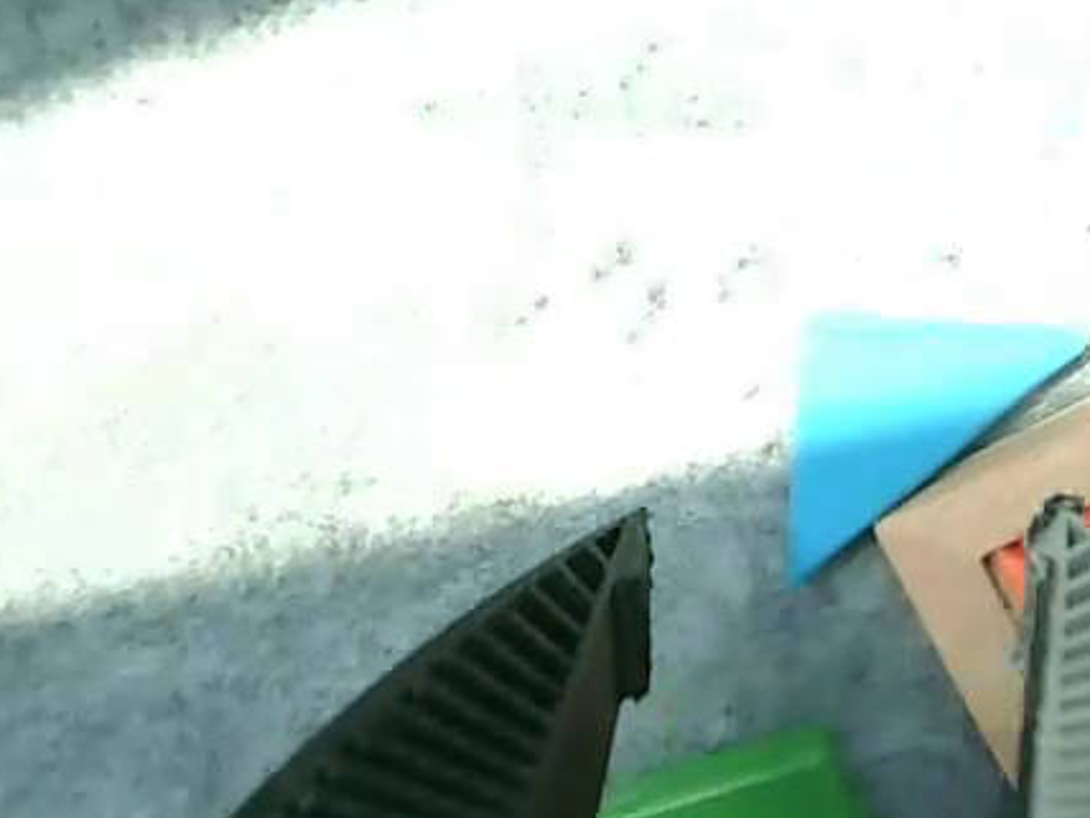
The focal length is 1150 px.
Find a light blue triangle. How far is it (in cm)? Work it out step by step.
Pixel: (897, 396)
Opposite edges: (823, 316), (943, 465)
Size in pixels = √((943 - 823)² + (465 - 316)²) = 191 px
Real size ≈ 2.4 cm
Distance = focal length · real size / size in pixels = 1150 · 2.4 / 191 = 14.5 cm
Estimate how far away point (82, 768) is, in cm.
17.3
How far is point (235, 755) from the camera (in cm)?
17.0
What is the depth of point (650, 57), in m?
0.139
